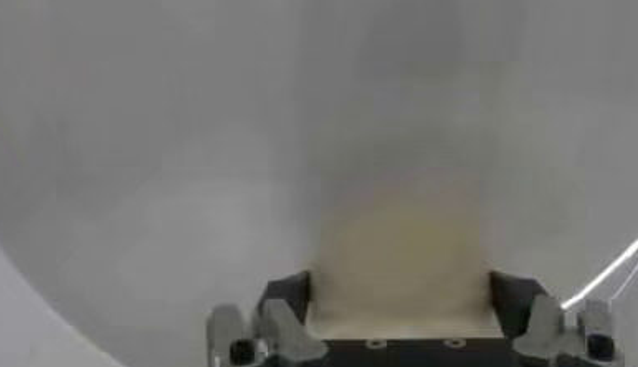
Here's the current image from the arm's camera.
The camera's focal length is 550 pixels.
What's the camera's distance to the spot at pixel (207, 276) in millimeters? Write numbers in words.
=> Two hundred thirty millimetres.
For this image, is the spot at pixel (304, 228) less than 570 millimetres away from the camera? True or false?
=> True.
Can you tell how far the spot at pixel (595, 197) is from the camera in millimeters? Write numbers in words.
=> Two hundred forty-one millimetres.
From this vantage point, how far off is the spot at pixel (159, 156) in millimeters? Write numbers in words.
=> Two hundred twenty-one millimetres.
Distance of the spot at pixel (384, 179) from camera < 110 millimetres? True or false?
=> False.
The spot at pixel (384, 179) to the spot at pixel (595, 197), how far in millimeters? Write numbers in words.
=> One hundred two millimetres.
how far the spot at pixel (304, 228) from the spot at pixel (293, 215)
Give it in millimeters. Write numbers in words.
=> Seven millimetres.
